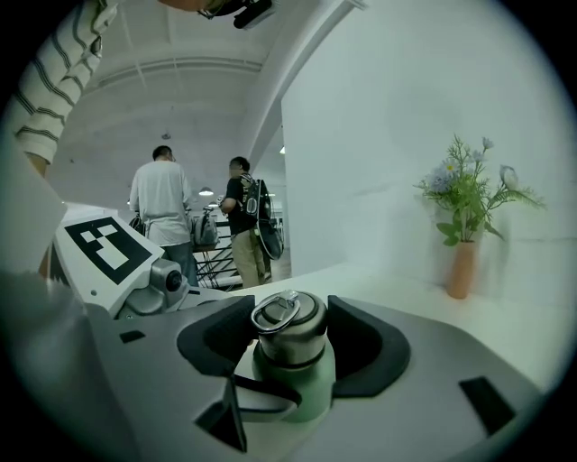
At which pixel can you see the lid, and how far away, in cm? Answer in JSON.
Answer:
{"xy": [291, 338], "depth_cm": 7.6}

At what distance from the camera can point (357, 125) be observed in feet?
1.41

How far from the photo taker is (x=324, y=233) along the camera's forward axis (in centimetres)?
70.8

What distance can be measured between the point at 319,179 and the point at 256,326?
2.383 feet

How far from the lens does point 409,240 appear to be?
327mm

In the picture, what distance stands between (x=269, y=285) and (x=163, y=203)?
1102 mm

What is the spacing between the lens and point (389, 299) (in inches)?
10.54

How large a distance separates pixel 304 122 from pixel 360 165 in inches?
22.32

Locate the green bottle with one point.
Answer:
(302,387)

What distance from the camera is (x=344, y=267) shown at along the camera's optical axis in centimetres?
50.3

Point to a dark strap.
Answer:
[281,390]

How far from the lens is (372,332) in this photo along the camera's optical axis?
0.05 metres

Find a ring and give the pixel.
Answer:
(274, 310)

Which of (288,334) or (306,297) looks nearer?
(288,334)

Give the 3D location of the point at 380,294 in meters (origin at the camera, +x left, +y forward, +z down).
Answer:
(-0.237, 0.295, 0.166)

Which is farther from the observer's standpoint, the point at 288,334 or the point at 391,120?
the point at 391,120

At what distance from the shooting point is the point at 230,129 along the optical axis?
2930 mm

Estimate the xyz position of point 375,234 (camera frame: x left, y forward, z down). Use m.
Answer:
(-0.306, 0.438, 0.014)

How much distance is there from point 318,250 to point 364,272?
1.120 ft

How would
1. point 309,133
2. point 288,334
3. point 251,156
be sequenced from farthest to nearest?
point 251,156 > point 309,133 > point 288,334

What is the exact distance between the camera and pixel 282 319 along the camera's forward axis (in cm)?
8.4
